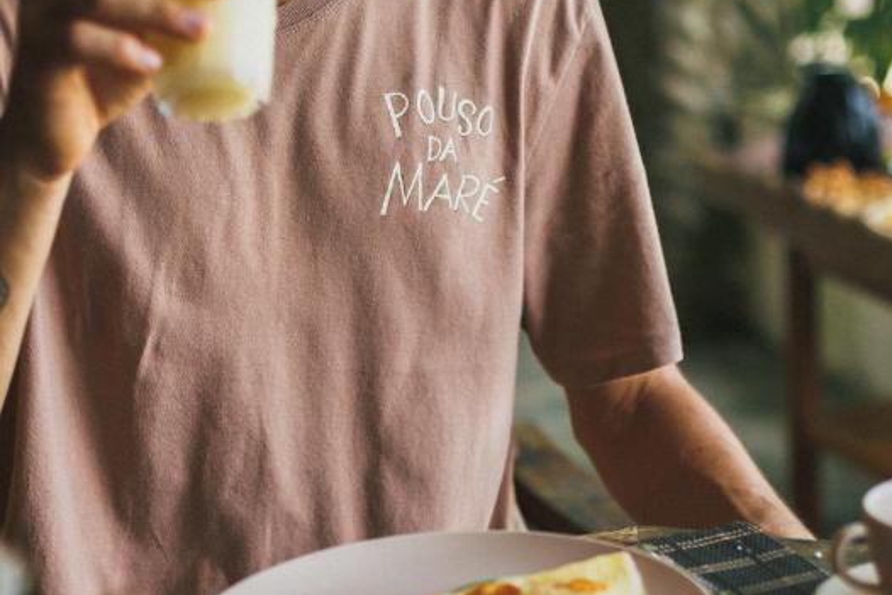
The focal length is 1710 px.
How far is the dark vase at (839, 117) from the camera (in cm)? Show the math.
Endpoints: (833, 67), (833, 166)
True size ≈ 19.5 cm
Size in pixels = 166 − 67 = 99 px
Distance = focal length × true size ÷ size in pixels = 1710 × 19.5 ÷ 99 = 336.8 cm
